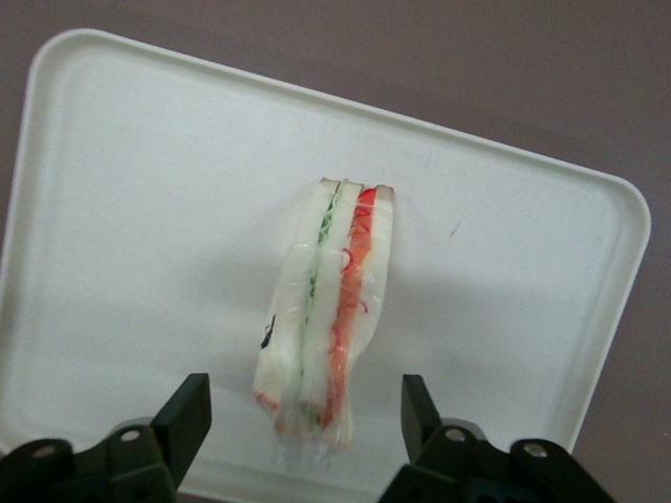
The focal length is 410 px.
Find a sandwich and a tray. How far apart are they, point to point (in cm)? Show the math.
Sandwich: at (326, 314), depth ≈ 21.0 cm
Tray: at (137, 189), depth ≈ 24.7 cm
Difference across the image ≈ 13.6 cm
Depth difference = 24.7 - 21.0 = 3.7 cm
Total distance = √(difference across the image² + depth difference²) = √(13.6² + 3.7²) = 14.1 cm
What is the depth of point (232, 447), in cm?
27.3
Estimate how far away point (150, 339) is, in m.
0.260
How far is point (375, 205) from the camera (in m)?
0.229
